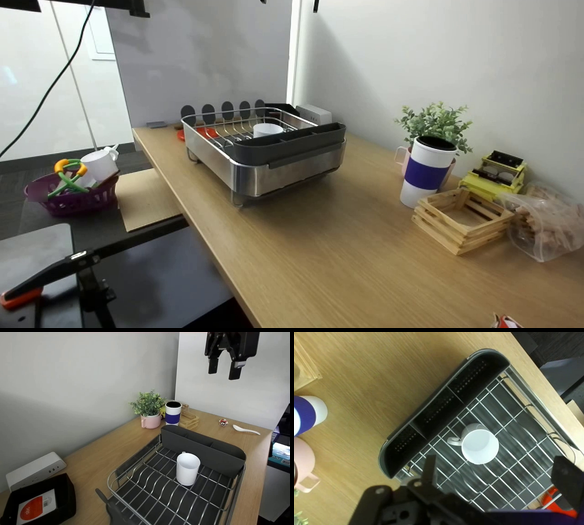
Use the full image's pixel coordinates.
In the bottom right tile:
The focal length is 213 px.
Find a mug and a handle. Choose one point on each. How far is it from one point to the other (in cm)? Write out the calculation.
Mug: at (479, 446), depth ≈ 43.1 cm
Handle: at (451, 441), depth ≈ 43.2 cm
Offset across the image ≈ 5.7 cm
Depth offset = 43.2 - 43.1 = 0.1 cm
Total distance = sqrt(offset across the image^2 + depth offset^2) = sqrt(5.7^2 + 0.1^2) = 5.7 cm
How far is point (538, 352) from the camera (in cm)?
128.4
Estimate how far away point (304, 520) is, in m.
0.437
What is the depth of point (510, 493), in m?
0.566
